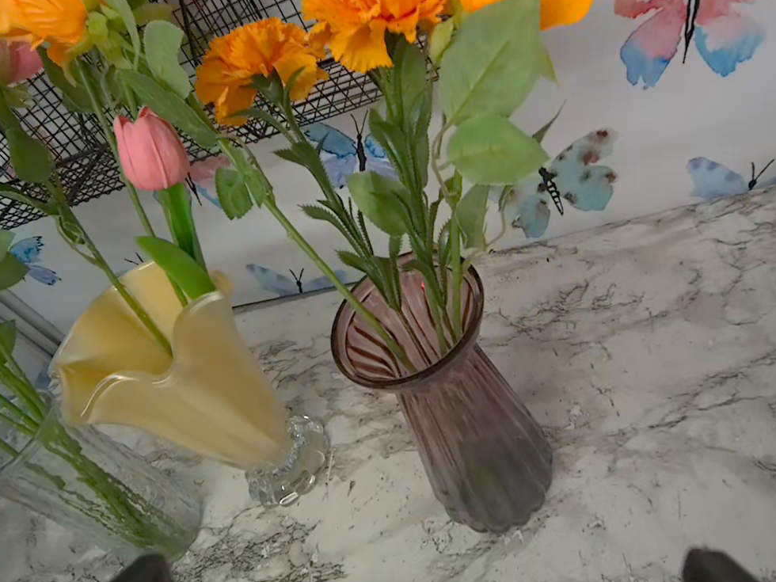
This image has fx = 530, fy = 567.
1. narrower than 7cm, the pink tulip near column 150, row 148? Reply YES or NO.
YES
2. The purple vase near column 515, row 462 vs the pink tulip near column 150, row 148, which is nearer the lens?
Comparing the purple vase near column 515, row 462 and the pink tulip near column 150, row 148, the smaller distance from the camera belongs to the pink tulip.
